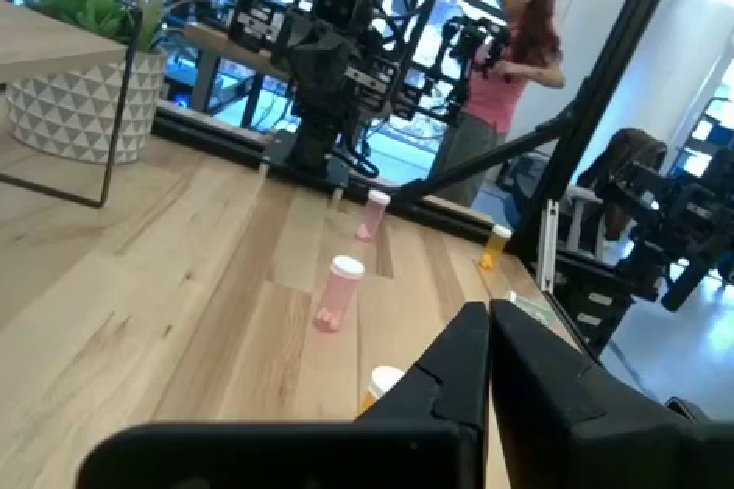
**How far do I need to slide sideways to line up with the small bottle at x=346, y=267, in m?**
0.086 to the left

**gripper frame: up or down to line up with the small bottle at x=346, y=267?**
down

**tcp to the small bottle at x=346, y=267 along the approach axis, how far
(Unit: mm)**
278

